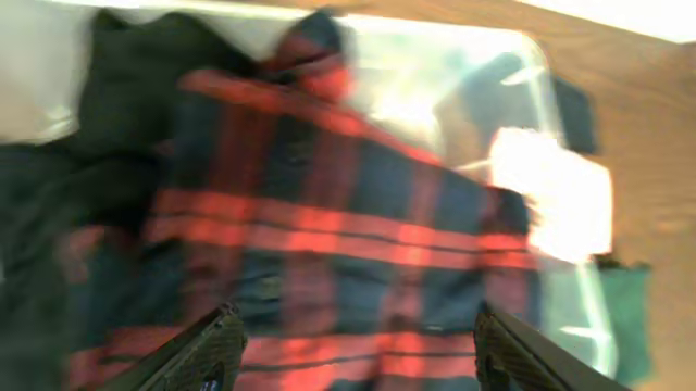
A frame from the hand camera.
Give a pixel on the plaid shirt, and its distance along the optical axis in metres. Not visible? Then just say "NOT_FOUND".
(325, 217), 0.204 m
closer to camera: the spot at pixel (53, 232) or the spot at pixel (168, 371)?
The spot at pixel (168, 371)
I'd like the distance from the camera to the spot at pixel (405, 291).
0.226 m
